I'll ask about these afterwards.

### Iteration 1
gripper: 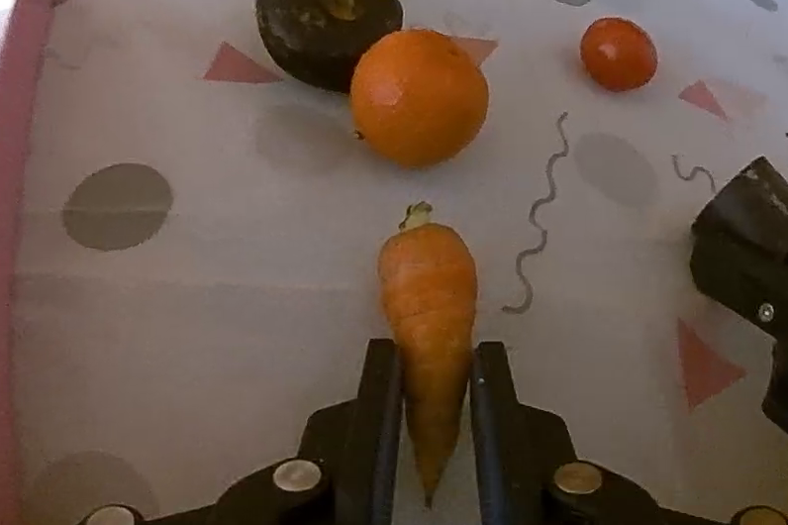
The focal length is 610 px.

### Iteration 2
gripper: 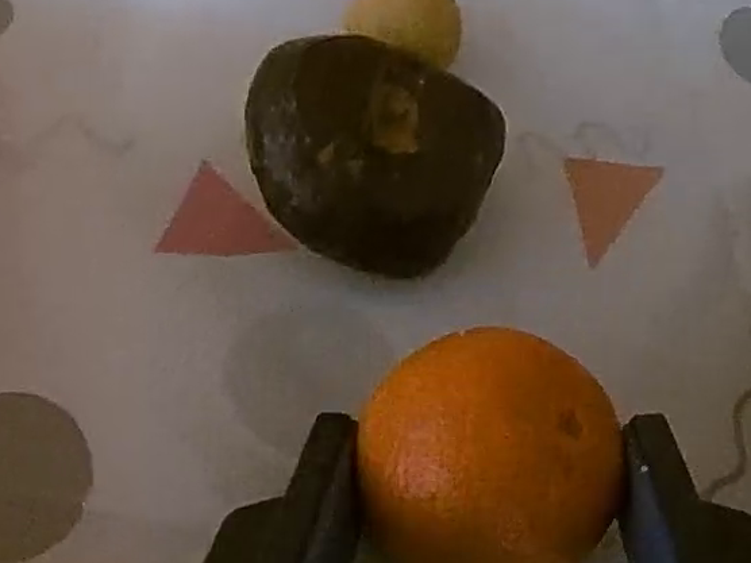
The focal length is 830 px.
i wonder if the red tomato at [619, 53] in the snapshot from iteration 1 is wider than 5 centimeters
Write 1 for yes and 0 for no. 0
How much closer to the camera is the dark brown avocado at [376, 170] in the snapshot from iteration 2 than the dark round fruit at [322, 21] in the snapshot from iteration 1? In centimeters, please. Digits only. 3.6
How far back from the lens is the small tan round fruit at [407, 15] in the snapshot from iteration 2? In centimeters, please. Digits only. 17.9
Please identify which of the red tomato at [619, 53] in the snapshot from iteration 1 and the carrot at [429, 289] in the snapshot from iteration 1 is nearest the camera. carrot
